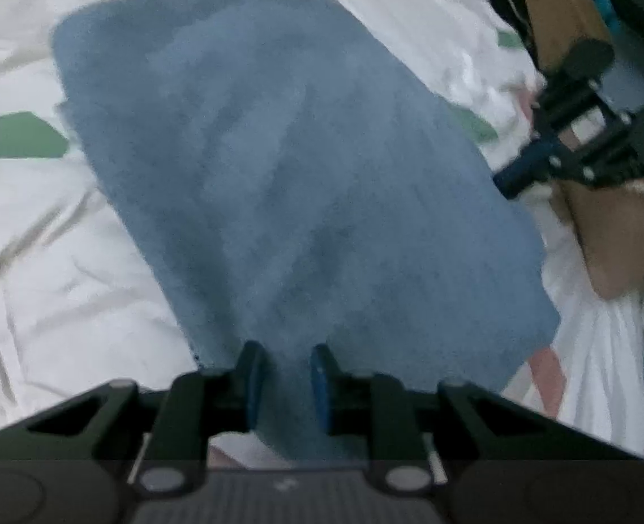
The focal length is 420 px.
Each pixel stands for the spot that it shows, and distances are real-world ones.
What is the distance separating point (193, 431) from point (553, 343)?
1.127 feet

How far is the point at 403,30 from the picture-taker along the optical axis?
14.97 inches

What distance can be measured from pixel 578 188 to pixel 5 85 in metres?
0.52

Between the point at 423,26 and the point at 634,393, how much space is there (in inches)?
19.32

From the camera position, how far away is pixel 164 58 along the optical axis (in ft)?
0.59

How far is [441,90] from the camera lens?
0.36 m

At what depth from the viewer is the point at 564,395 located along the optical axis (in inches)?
12.26

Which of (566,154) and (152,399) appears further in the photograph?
(566,154)

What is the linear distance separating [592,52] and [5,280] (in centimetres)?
37.9

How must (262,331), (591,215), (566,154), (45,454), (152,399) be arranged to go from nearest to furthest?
(45,454)
(152,399)
(262,331)
(566,154)
(591,215)

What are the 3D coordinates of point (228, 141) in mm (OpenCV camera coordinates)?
(-43, -56, 184)

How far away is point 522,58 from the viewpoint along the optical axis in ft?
1.44

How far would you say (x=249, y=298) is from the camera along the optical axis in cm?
16.5

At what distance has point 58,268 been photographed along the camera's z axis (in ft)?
0.60

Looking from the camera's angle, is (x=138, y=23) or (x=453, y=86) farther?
(x=453, y=86)

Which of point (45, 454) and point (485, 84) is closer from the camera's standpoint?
point (45, 454)

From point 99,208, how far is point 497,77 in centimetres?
42.0

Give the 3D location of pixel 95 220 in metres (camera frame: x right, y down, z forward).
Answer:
(-0.122, -0.022, 0.199)

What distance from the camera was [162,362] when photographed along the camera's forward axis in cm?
19.4

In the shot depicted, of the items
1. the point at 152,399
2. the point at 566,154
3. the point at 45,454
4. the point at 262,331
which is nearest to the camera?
the point at 45,454

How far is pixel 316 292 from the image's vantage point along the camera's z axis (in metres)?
0.18

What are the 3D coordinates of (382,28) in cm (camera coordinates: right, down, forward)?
(6.5, -23.5, 36.8)

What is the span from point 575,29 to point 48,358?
721 mm
